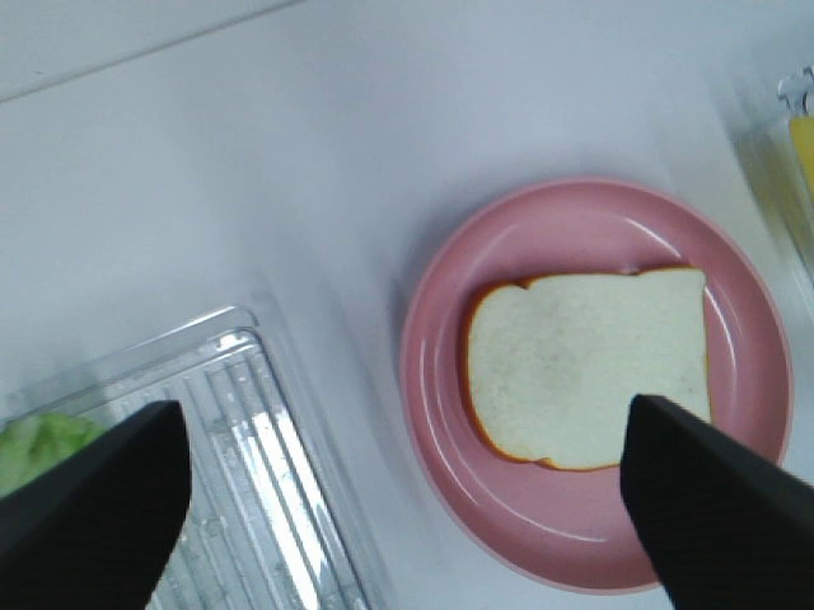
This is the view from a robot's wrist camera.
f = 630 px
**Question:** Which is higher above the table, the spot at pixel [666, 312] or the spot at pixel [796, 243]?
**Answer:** the spot at pixel [666, 312]

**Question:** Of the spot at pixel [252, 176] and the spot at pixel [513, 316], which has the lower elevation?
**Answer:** the spot at pixel [252, 176]

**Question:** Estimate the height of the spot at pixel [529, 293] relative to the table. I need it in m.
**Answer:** approx. 0.027 m

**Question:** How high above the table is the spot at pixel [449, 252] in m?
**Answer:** approx. 0.024 m

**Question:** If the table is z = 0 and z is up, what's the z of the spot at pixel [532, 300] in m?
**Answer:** approx. 0.028 m

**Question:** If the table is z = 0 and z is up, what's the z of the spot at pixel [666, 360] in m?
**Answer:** approx. 0.034 m

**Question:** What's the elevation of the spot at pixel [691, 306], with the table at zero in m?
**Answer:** approx. 0.030 m

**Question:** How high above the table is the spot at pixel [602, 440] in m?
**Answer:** approx. 0.032 m

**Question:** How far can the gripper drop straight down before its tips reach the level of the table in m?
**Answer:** approx. 0.219 m

